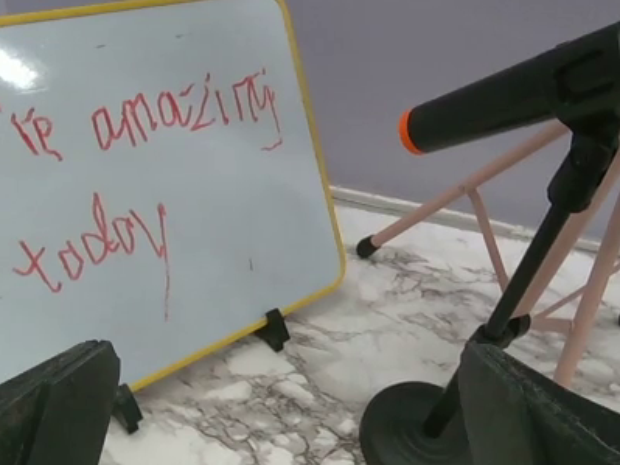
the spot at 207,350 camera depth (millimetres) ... 508
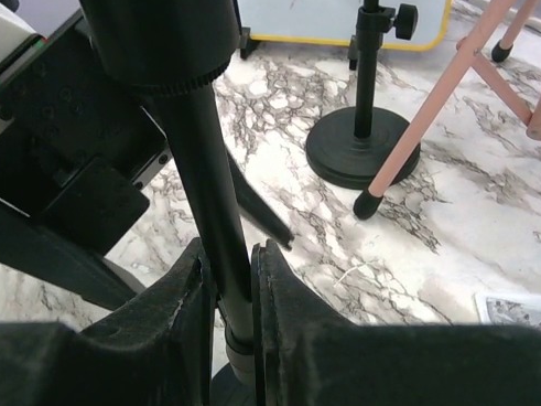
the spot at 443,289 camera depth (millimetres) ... 330
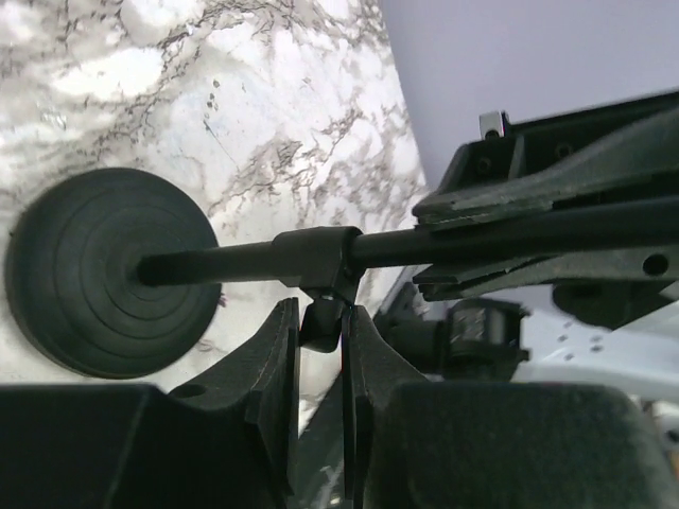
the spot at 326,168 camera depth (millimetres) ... 415
